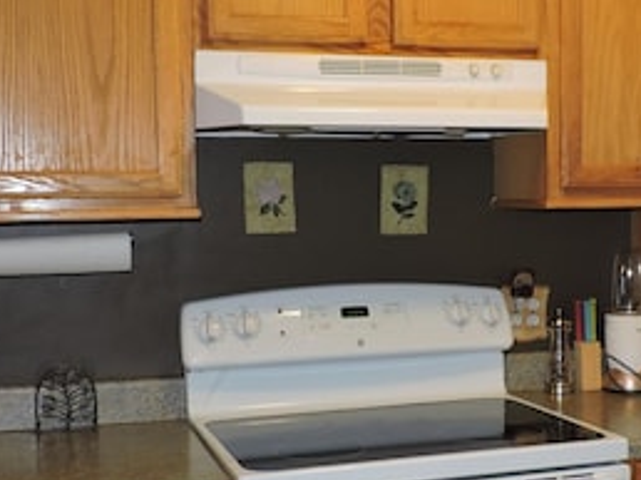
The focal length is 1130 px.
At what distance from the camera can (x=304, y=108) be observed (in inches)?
86.5

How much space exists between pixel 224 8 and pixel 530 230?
98 cm

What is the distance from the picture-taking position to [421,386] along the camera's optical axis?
262 cm

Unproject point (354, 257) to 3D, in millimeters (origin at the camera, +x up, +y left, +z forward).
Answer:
(-42, -82, 2690)

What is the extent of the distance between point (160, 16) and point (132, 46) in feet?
0.26

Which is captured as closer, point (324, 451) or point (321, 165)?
point (324, 451)

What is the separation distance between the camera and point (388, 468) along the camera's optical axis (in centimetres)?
200

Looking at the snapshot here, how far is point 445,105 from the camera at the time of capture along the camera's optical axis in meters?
2.27

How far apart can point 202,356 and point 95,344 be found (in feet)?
0.82

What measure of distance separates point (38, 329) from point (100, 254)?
0.24 metres

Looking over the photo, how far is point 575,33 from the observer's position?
2.45 metres

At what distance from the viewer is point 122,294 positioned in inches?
101

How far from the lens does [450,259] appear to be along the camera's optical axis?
274cm

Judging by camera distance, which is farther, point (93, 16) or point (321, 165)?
point (321, 165)

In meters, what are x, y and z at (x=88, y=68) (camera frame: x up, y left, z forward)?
(0.33, 0.44, 2.23)

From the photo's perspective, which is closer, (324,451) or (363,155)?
(324,451)

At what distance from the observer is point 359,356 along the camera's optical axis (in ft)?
8.40

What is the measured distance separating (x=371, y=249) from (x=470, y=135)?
1.18 ft

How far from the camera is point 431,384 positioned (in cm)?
263

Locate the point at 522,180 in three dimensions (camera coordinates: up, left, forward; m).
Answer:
(0.14, -0.47, 2.58)

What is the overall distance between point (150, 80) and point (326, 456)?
0.81 metres
